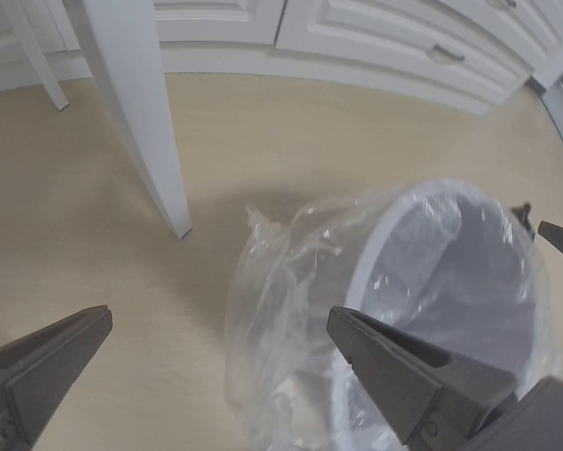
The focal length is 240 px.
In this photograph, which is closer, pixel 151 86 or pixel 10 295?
pixel 151 86

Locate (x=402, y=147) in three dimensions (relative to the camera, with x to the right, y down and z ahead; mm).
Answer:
(279, -163, 513)

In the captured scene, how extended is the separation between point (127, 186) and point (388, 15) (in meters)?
0.554

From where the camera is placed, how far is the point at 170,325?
29.8 centimetres

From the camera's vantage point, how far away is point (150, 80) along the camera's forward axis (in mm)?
79

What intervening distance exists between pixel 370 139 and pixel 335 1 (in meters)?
0.274

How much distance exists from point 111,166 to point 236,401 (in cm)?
41.0

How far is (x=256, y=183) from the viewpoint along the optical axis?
388mm

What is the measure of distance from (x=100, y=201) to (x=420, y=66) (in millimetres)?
716

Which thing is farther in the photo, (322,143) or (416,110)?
(416,110)

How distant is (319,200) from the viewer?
41.5 cm

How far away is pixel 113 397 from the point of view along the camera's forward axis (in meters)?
0.244

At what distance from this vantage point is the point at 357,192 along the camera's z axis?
44.2 cm

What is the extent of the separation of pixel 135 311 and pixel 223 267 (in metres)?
0.141

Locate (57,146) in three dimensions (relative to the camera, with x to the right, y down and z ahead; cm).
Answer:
(-39.7, -13.6, 29.4)

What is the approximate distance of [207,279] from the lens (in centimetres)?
32.9

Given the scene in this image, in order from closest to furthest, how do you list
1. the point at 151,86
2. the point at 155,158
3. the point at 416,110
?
the point at 151,86, the point at 155,158, the point at 416,110

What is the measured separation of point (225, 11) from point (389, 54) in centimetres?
34.9

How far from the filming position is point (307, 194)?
1.349ft

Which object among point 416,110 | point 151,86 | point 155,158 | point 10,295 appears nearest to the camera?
point 151,86

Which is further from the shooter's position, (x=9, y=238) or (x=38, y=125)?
(x=38, y=125)

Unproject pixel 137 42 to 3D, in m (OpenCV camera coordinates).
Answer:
(-0.048, -0.065, 0.060)

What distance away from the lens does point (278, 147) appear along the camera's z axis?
0.419 m
